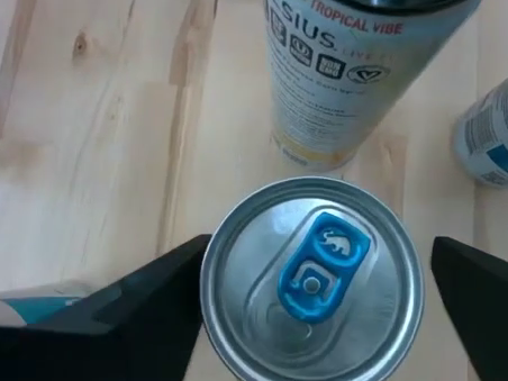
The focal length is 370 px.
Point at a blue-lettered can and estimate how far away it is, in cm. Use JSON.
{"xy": [314, 295], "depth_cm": 8.2}
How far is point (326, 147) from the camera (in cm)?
16.7
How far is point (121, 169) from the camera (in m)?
0.221
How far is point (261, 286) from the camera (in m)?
0.084
